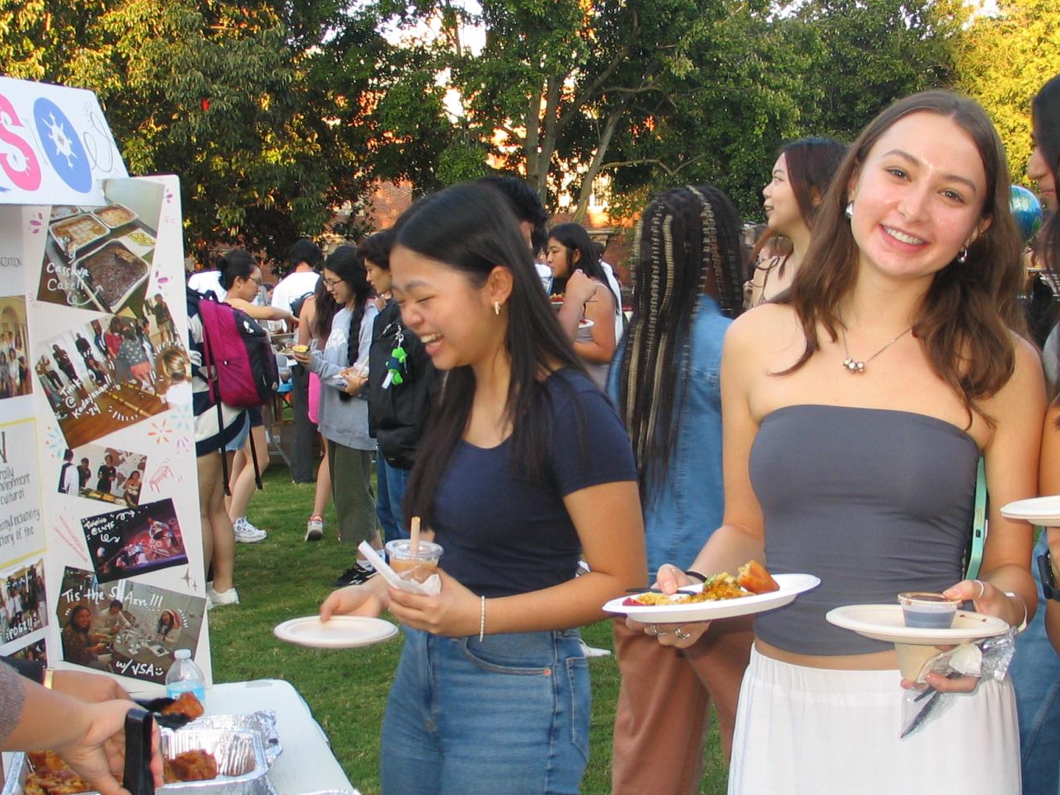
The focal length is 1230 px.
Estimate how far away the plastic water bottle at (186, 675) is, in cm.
353.1
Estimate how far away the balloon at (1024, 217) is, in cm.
371.7
